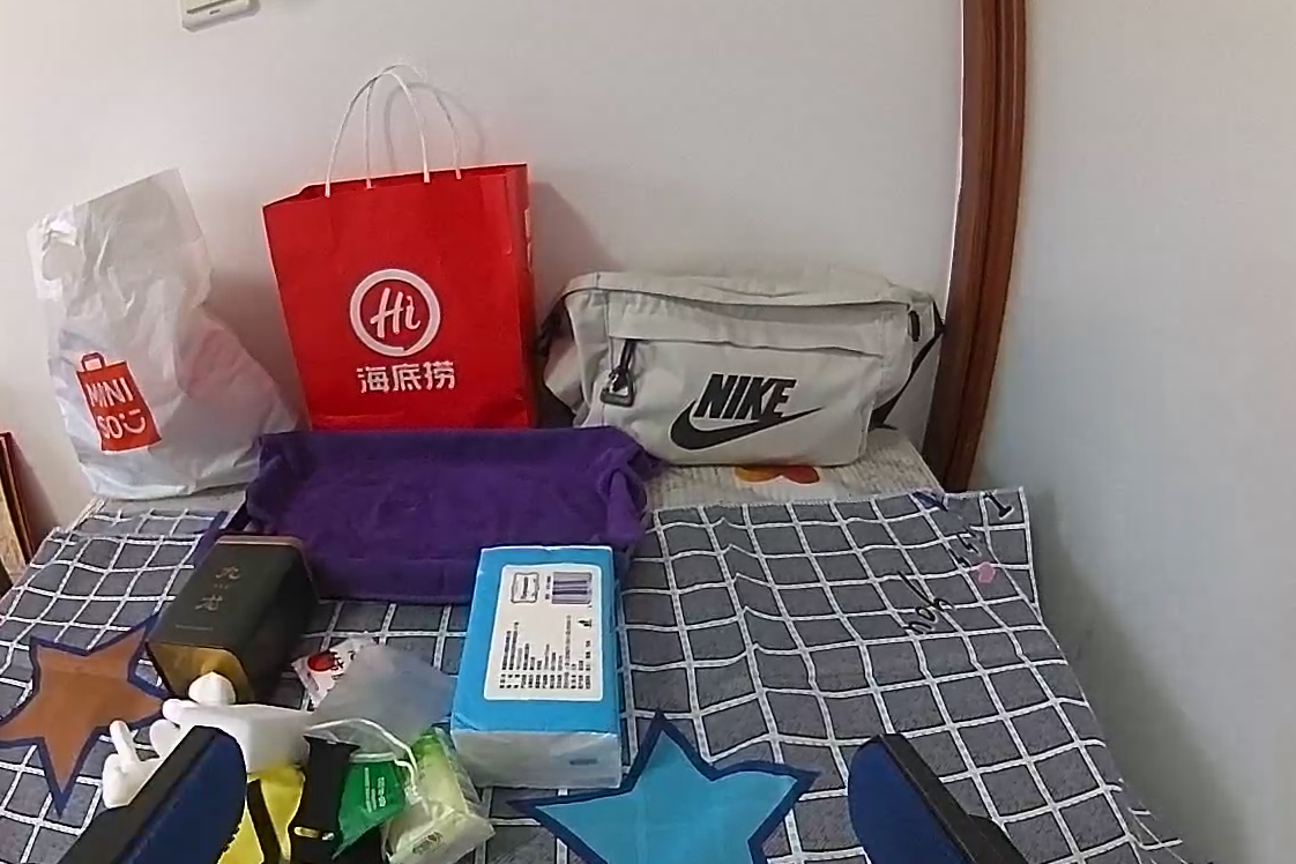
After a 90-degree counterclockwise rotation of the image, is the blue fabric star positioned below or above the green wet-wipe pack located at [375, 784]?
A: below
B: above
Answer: B
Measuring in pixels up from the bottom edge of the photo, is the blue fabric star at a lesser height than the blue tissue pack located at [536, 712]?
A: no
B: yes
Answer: B
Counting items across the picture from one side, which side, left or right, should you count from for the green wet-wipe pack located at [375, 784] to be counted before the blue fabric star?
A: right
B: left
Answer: B
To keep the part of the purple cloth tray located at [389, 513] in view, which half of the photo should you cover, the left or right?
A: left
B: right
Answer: B
